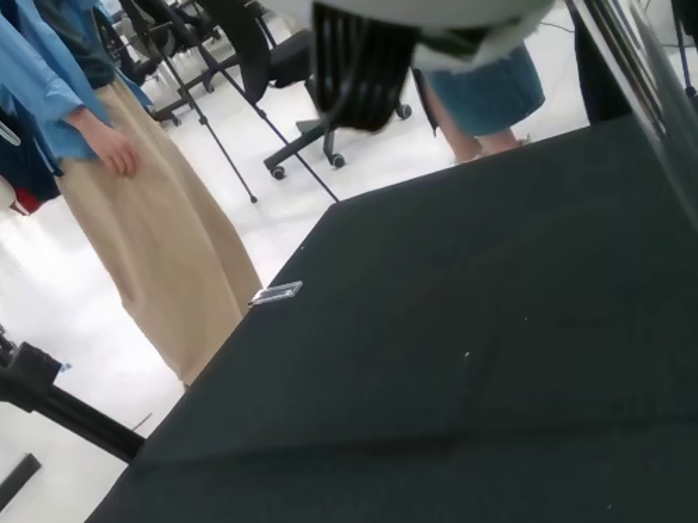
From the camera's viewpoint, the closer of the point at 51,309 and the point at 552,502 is the point at 552,502.
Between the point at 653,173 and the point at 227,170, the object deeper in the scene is the point at 227,170.
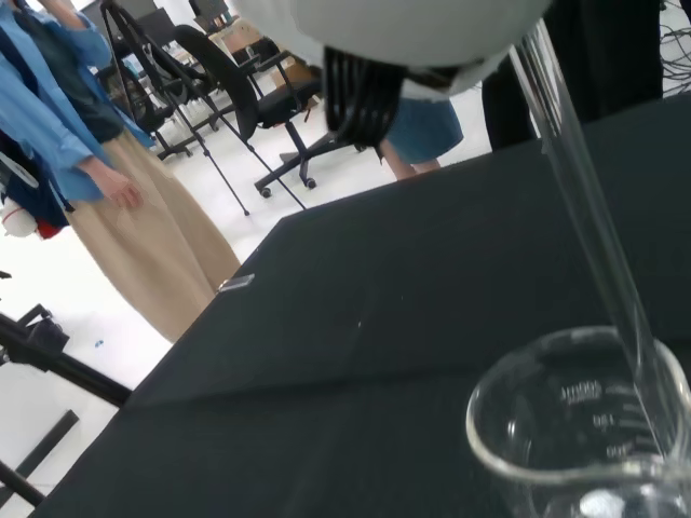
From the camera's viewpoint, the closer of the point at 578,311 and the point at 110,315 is the point at 578,311.
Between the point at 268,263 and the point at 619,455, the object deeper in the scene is the point at 268,263.
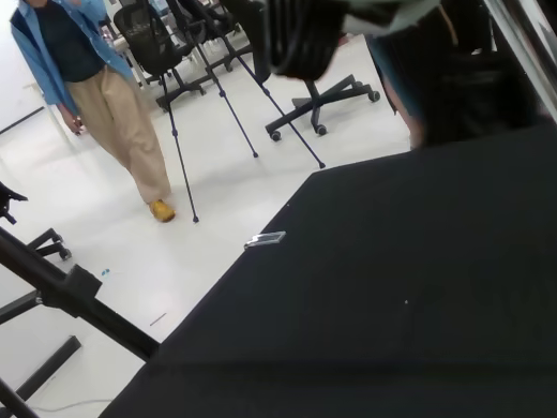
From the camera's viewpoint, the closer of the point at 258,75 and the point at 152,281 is the point at 152,281.
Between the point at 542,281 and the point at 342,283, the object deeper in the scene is the point at 342,283.
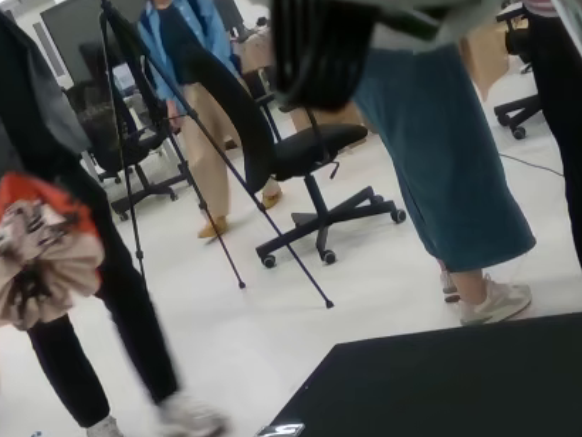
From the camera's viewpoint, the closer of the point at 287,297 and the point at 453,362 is the point at 453,362.
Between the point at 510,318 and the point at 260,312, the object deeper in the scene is the point at 260,312.
